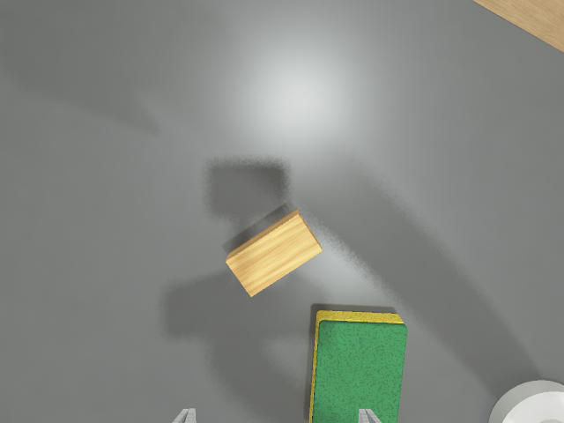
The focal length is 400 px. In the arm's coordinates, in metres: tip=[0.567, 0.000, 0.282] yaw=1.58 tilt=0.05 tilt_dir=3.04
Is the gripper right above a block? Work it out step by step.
Block: at (273, 253)
Going straight down, the gripper lands at: (276, 238)
Error right in the picture ≈ -0.002 m
Error up in the picture ≈ -0.013 m
Picture right, in the arm's axes = (cos(yaw), sin(yaw)) = (cos(1.58), sin(1.58)) = (-0.009, 1.000)
Picture up, in the arm's axes = (-sin(yaw), cos(yaw)) = (-1.000, -0.009)
Move = error right × picture right + error up × picture up = -0.002 × (-0.009, 1.000) + (-0.013) × (-1.000, -0.009) = (0.013, -0.002) m
Goal = tip + move = (0.567, 0.000) + (0.013, -0.002) = (0.580, -0.002) m
Length of the move = √(0.013² + (-0.002)²) = 0.013 m
Lined up (within 0.02 m)? 0.013 < 0.02, so yes
